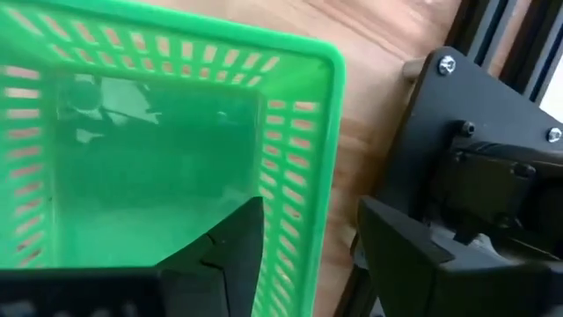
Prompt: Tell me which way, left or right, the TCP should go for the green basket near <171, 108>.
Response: left

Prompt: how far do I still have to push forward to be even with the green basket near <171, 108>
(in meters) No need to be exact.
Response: 0.04 m

